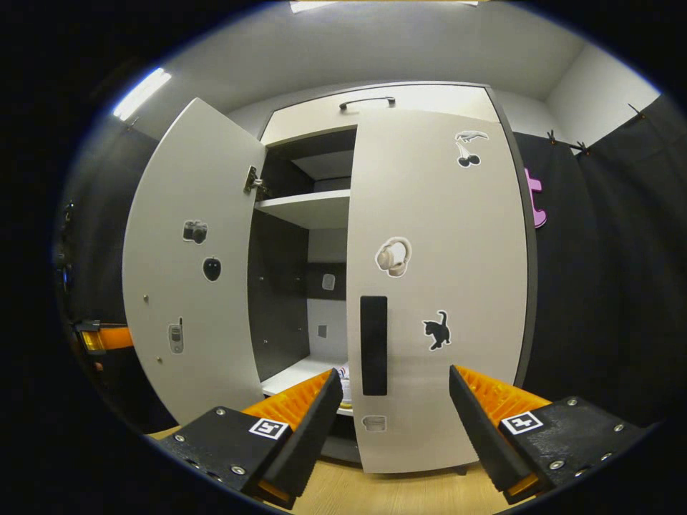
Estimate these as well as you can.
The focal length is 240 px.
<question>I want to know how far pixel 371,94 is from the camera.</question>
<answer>About 424 millimetres</answer>
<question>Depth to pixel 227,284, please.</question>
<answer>About 405 millimetres</answer>
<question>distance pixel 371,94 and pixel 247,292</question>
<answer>About 591 millimetres</answer>
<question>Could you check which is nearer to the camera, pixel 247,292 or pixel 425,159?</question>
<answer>Pixel 425,159</answer>
